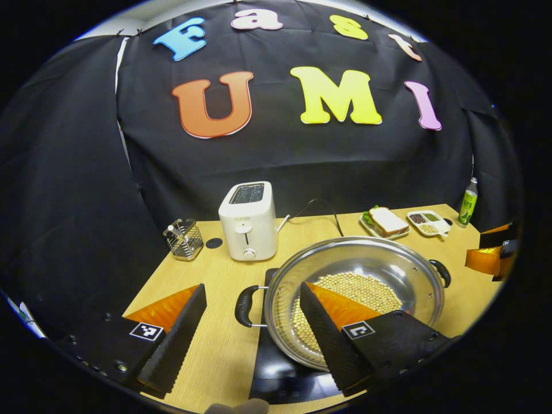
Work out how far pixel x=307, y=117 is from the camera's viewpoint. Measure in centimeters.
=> 55.7 centimeters.
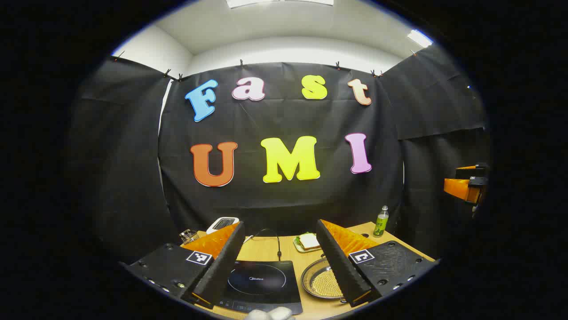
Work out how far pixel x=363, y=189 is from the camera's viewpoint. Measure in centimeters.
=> 79.2 centimeters.
